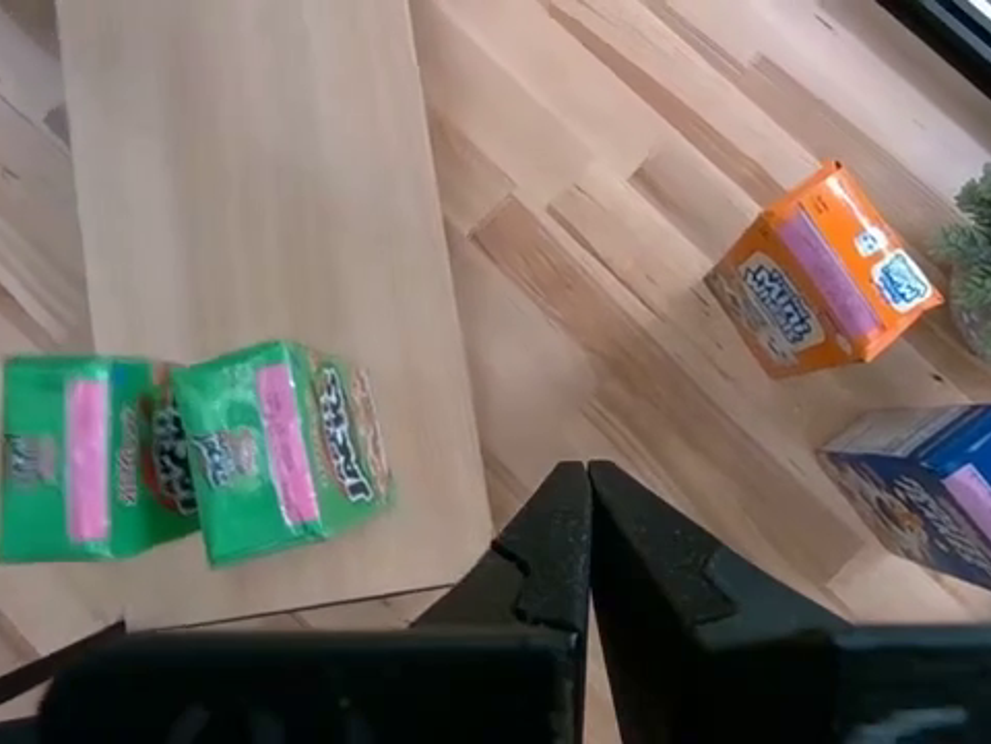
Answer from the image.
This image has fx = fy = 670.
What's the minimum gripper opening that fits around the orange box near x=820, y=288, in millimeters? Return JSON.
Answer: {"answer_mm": 73}
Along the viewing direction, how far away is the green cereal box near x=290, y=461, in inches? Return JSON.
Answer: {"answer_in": 8.9}
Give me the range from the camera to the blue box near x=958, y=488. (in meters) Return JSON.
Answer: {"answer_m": 0.260}
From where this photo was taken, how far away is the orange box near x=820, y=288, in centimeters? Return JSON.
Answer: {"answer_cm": 27.3}
